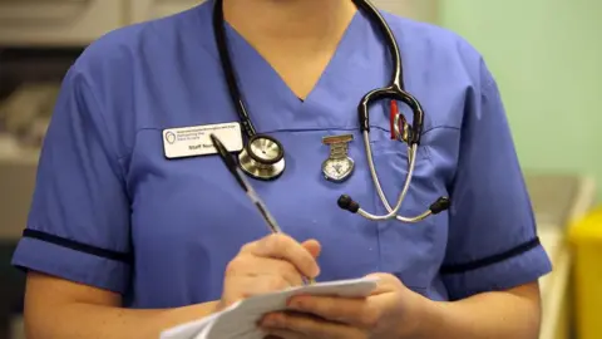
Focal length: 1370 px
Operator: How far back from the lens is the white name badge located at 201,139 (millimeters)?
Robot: Approximately 1199 millimeters.
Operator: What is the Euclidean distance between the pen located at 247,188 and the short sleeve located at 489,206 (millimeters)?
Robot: I'd say 251 millimeters.
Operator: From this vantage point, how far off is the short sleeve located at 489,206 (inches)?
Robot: 50.1 inches, roughly.
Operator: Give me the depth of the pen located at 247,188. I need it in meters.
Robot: Depth: 1.153 meters.
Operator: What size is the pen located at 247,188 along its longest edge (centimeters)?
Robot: 15.5 centimeters.
